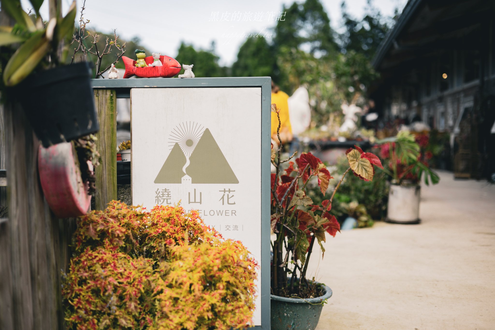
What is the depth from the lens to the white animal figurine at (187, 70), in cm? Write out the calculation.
Edges: (178, 76), (194, 75)
Actual size across the line of sight ≈ 10.4 cm
Apparent size = √((194 - 178)² + (76 - 75)²) = 16 px
Focal length ≈ 400 px
Distance from the camera = focal length × actual size / apparent size = 400 × 10.4 / 16 = 260.0 cm
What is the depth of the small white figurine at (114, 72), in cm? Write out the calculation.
Edges: (113, 63), (113, 78)
Actual size across the line of sight ≈ 9.7 cm
Apparent size = 78 - 63 = 15 px
Distance from the camera = focal length × actual size / apparent size = 400 × 9.7 / 15 = 258.7 cm
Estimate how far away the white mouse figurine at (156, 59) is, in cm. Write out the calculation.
Edges: (148, 65), (162, 65)
Actual size across the line of sight ≈ 9.1 cm
Apparent size = 162 - 148 = 14 px
Distance from the camera = focal length × actual size / apparent size = 400 × 9.1 / 14 = 260.0 cm
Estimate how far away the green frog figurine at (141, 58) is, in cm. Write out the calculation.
Edges: (141, 50), (141, 67)
Actual size across the line of sight ≈ 10.8 cm
Apparent size = 67 - 50 = 17 px
Distance from the camera = focal length × actual size / apparent size = 400 × 10.8 / 17 = 254.1 cm
